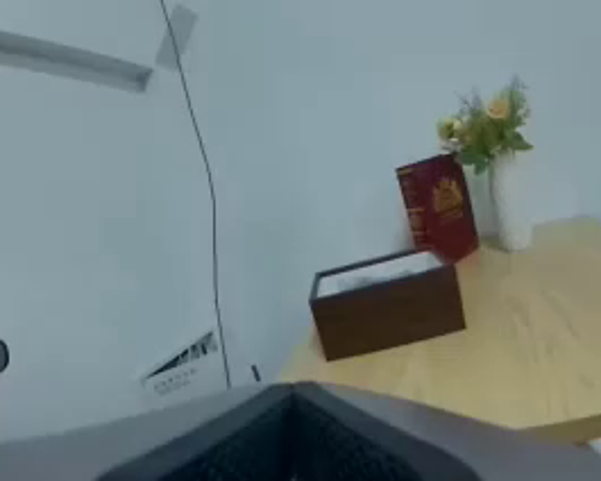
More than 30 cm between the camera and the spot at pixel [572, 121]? yes
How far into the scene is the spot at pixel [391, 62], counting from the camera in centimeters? 77.9
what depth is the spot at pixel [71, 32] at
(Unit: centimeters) 64.9
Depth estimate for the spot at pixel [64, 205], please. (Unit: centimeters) 66.1
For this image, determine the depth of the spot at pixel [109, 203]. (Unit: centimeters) 78.1
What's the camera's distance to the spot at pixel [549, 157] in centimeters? 69.4
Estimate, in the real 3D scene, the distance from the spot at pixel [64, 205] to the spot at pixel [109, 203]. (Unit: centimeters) 13.0
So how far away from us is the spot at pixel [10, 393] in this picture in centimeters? 48.1
